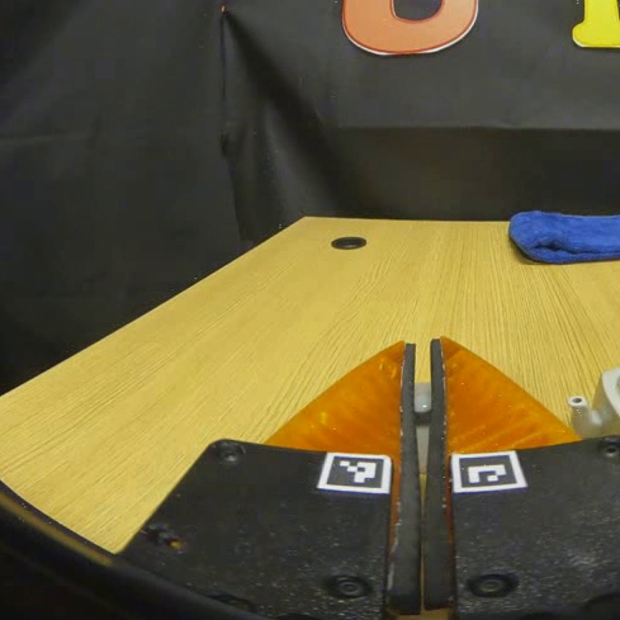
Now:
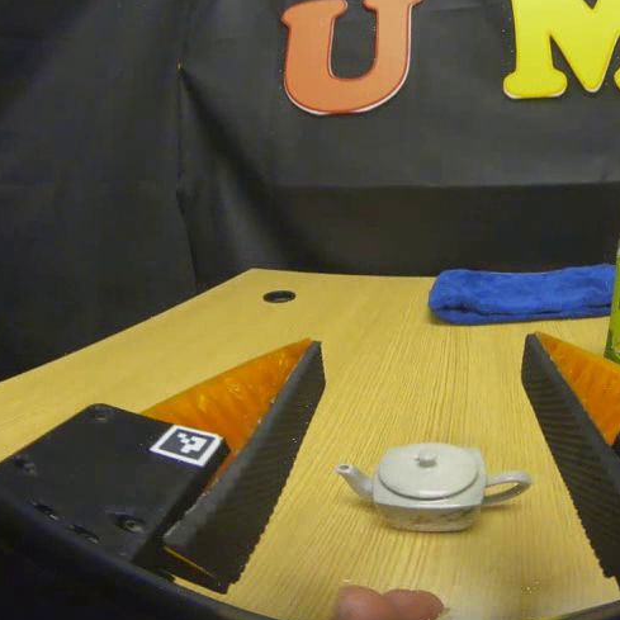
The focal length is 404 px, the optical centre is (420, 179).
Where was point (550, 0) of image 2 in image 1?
out of view
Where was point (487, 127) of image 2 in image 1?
[555, 73]
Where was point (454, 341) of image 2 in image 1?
[553, 279]
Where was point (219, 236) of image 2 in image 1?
[266, 183]
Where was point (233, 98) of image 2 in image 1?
[285, 40]
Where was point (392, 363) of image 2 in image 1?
[504, 299]
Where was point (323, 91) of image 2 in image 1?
[386, 33]
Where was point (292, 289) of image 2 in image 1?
[359, 235]
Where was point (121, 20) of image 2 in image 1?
out of view
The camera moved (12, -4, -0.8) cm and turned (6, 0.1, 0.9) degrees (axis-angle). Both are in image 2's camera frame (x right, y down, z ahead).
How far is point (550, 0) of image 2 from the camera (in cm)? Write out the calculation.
In image 1: out of view, so can't triangulate
Estimated depth ≈ 64.8 cm
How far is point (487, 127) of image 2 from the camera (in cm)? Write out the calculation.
In image 1: (555, 73)
Lens distortion: too large to triangulate
Estimated depth ≈ 68.4 cm
